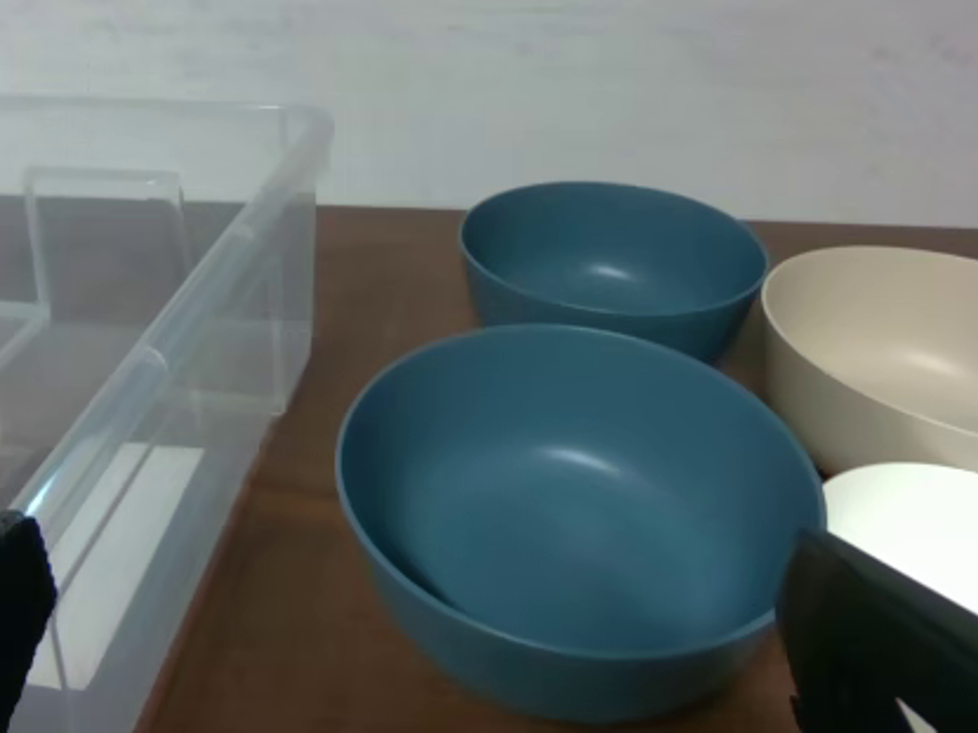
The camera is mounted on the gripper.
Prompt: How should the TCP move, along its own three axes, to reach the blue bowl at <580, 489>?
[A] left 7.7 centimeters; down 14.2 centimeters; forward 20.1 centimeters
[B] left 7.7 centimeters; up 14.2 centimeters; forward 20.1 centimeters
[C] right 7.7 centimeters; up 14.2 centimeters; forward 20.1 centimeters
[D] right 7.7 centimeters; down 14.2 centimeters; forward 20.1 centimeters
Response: D

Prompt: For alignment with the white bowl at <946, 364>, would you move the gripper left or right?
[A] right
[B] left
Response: A

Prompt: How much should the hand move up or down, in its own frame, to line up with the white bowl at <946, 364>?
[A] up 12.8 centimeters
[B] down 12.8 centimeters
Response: B

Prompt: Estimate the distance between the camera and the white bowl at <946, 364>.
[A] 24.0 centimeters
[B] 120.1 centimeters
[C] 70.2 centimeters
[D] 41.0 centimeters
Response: D

